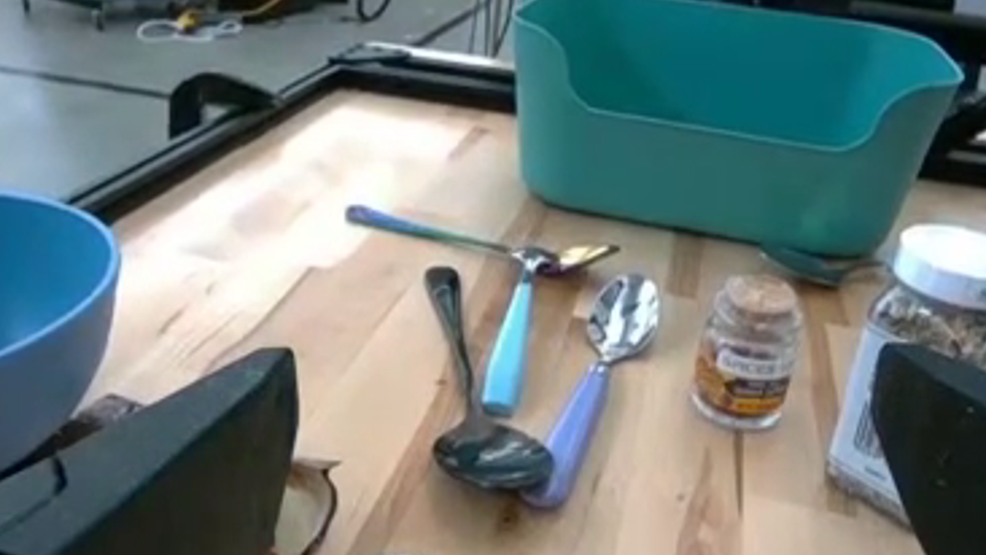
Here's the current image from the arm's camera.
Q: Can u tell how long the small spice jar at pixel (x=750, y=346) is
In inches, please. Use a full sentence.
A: Based on the photo, the length of the small spice jar at pixel (x=750, y=346) is estimated at 2.6 in.
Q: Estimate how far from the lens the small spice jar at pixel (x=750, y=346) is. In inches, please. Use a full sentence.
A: Measured from the camera, the small spice jar at pixel (x=750, y=346) is 14.1 in away.
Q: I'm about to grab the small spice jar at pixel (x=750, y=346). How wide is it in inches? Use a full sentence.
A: The real-world width of the small spice jar at pixel (x=750, y=346) is close to 1.5 in.
